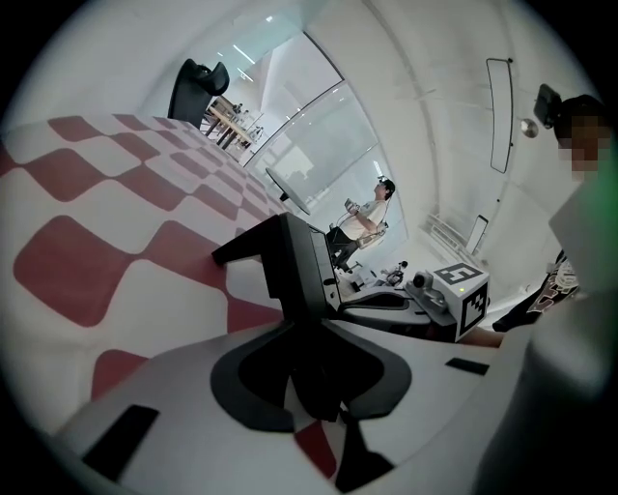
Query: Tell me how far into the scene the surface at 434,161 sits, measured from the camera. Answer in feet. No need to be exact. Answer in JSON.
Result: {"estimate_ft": 8}
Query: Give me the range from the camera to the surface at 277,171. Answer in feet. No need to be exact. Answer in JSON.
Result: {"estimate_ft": 6}
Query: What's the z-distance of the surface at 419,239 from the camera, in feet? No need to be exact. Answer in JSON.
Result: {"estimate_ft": 12}
